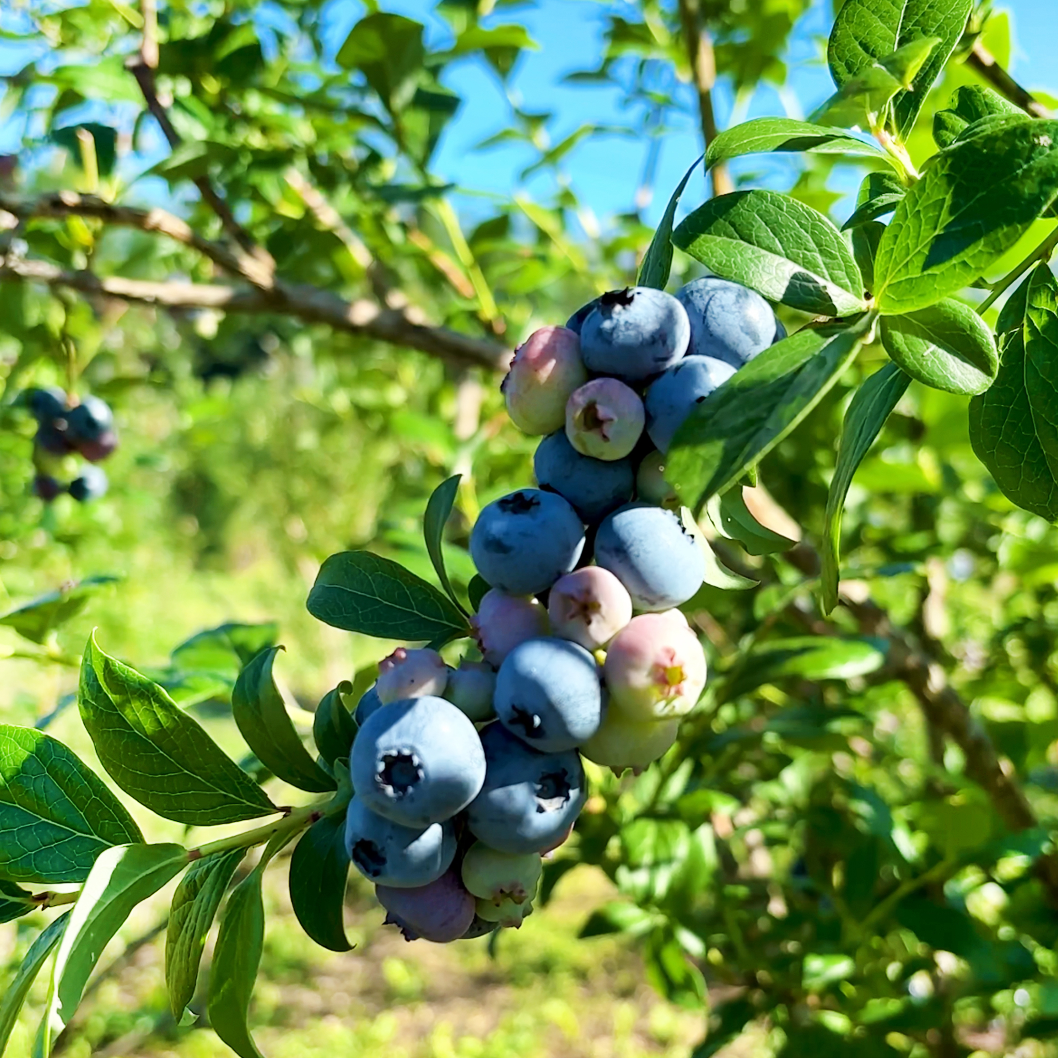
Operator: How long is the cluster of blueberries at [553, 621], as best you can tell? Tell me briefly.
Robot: 9.3cm, roughly.
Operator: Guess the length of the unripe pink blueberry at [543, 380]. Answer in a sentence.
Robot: I'd put the unripe pink blueberry at [543, 380] at 1.5cm.
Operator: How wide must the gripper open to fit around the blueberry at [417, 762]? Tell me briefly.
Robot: Probably around 1.6cm.
